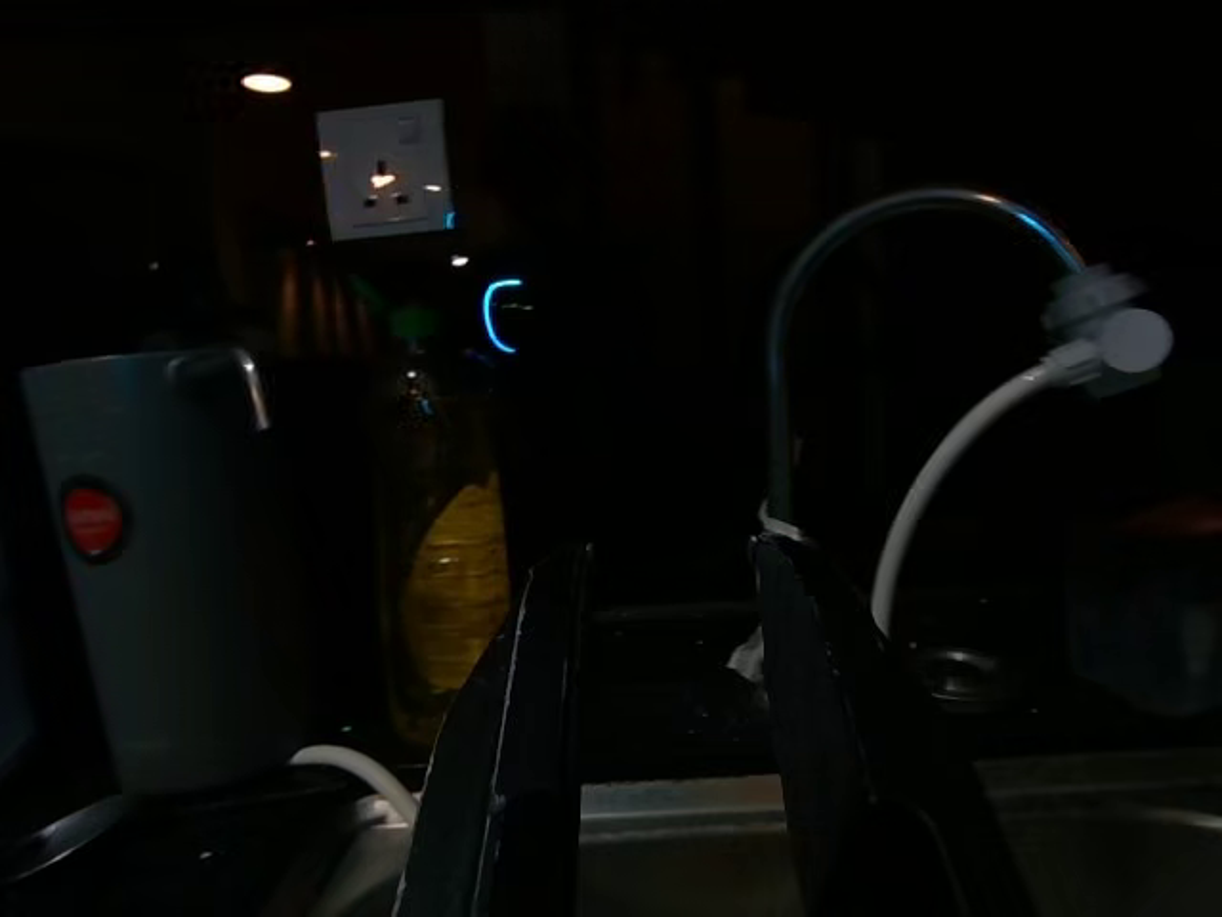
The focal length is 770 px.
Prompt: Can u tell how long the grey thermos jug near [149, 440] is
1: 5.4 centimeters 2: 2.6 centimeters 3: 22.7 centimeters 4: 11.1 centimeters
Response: 3

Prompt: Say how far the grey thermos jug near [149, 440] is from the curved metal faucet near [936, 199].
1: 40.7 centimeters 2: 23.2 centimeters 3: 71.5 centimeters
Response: 1

